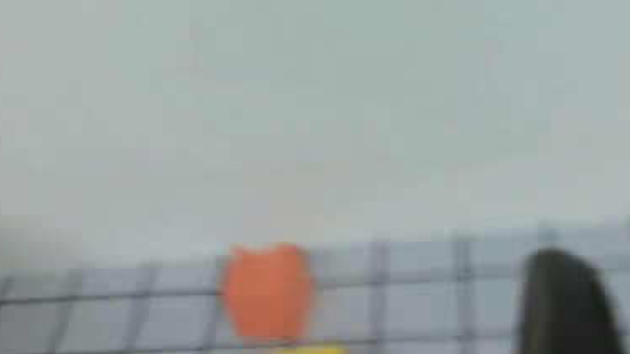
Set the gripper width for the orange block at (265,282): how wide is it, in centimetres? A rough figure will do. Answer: 5 centimetres
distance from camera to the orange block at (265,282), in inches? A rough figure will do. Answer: 23 inches
